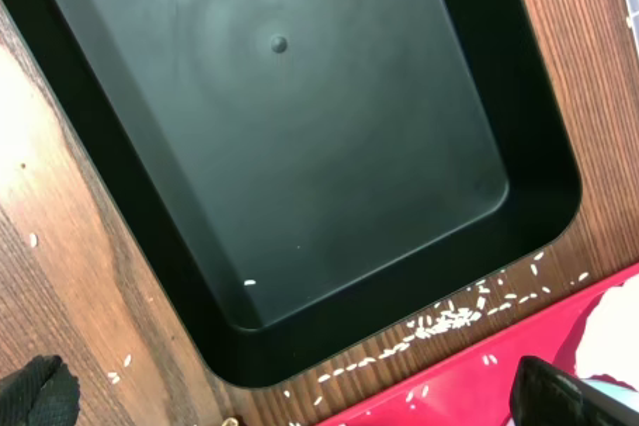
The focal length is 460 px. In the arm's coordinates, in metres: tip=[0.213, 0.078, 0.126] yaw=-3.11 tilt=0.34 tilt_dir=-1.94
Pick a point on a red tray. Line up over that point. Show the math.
Red tray: at (457, 419)
Spot straight below the gripper: (253, 247)
Error right in the image ≈ 0.117 m
Error up in the image ≈ -0.103 m
Image right, in the arm's axes = (cos(yaw), sin(yaw)) = (cos(-3.11), sin(-3.11)) = (-1.000, -0.032)
Image up, in the arm's axes = (-sin(yaw), cos(yaw)) = (0.032, -1.000)
Move = error right * image right + error up * image up = 0.117 * (-1.000, -0.032) + (-0.103) * (0.032, -1.000) = (-0.120, 0.099) m
Target = tip + move = (0.213, 0.078) + (-0.120, 0.099) = (0.093, 0.177) m
Length of the move = sqrt((-0.120)^2 + 0.099^2) = 0.156 m
Lined up before the move (within 0.02 m)? 0.156 >= 0.02, so no
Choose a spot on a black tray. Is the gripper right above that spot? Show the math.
Black tray: at (311, 107)
Spot straight below the gripper: (253, 247)
Error right in the image ≈ 0.027 m
Error up in the image ≈ 0.070 m
Image right, in the arm's axes = (cos(yaw), sin(yaw)) = (cos(-3.11), sin(-3.11)) = (-1.000, -0.032)
Image up, in the arm's axes = (-sin(yaw), cos(yaw)) = (0.032, -1.000)
Move = error right * image right + error up * image up = 0.027 * (-1.000, -0.032) + 0.070 * (0.032, -1.000) = (-0.025, -0.071) m
Target = tip + move = (0.213, 0.078) + (-0.025, -0.071) = (0.188, 0.007) m
Length of the move = sqrt((-0.025)^2 + (-0.071)^2) = 0.075 m
Lined up (within 0.02 m)? 0.075 >= 0.02, so no
